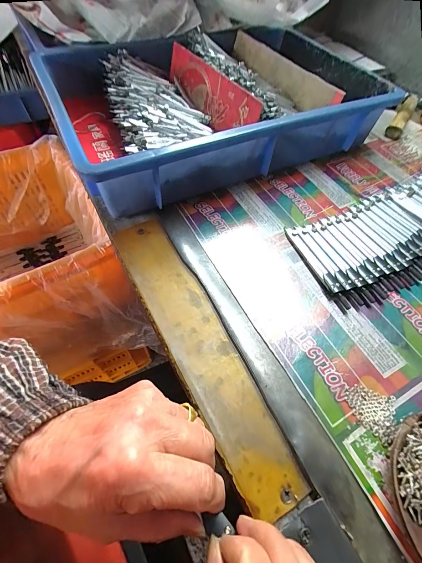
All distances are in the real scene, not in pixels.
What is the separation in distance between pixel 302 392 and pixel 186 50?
459mm

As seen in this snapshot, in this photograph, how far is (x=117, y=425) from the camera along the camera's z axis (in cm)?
13.8

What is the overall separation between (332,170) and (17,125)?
0.732 meters

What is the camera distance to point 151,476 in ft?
0.411

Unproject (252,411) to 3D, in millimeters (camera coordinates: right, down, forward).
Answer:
(32, 101, 213)

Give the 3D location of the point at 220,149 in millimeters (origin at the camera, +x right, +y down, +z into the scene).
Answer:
(11, -141, 294)

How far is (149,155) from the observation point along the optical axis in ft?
0.848

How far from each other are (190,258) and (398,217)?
26.3 centimetres

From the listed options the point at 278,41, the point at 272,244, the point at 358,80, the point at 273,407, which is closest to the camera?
the point at 273,407

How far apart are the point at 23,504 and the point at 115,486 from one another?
57 mm

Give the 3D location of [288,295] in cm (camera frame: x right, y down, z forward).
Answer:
(7.8, 1.4, 27.4)

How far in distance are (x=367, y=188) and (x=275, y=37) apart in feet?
1.072

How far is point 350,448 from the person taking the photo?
0.666 feet

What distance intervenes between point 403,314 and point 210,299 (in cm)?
19.1

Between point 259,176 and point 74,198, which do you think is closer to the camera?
point 259,176

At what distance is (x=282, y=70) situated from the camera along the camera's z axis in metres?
0.392

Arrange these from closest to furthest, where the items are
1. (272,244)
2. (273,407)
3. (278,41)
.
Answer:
1. (273,407)
2. (272,244)
3. (278,41)

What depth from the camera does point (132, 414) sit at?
141 mm

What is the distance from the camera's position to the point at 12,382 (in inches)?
7.02

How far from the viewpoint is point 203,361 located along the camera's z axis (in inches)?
9.19

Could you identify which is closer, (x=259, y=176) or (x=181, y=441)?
(x=181, y=441)

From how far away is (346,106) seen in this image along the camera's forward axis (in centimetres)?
33.0

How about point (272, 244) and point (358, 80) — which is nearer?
point (272, 244)
